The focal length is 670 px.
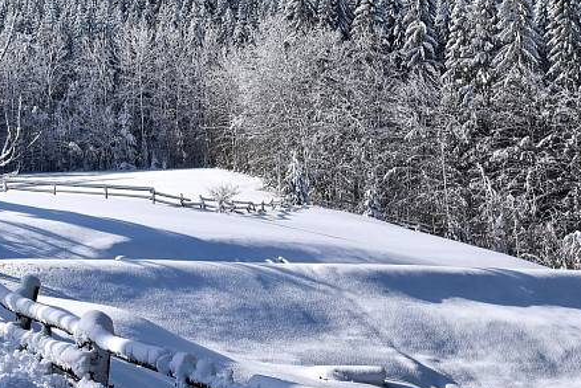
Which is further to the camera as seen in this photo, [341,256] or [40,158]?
[40,158]

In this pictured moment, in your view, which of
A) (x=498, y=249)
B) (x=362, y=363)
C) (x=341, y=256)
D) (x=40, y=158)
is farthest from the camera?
(x=40, y=158)

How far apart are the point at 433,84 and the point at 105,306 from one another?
1461 inches

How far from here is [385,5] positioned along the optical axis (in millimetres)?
57835

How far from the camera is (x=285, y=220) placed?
109 ft

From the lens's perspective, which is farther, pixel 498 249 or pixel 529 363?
pixel 498 249

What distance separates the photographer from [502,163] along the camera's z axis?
4135 centimetres

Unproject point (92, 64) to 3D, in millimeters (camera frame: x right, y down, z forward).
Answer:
(-21603, -14219, 72756)

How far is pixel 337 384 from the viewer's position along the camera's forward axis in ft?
33.9

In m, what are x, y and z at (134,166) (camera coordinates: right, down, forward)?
(-16.43, -3.02, 71.20)

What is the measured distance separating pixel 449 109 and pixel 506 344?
29.4m

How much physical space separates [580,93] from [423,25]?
1322 centimetres

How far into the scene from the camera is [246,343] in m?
14.1

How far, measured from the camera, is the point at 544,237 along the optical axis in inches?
1537

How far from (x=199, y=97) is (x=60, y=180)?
1958cm

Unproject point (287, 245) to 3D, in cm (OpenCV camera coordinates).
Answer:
(-12, 192, 2561)

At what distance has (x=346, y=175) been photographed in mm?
45842

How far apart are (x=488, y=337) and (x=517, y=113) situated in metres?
28.4

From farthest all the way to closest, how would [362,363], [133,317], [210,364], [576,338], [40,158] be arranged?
1. [40,158]
2. [576,338]
3. [362,363]
4. [133,317]
5. [210,364]

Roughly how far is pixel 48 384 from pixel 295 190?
1321 inches

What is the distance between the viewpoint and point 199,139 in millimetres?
70282

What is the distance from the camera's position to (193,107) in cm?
7079
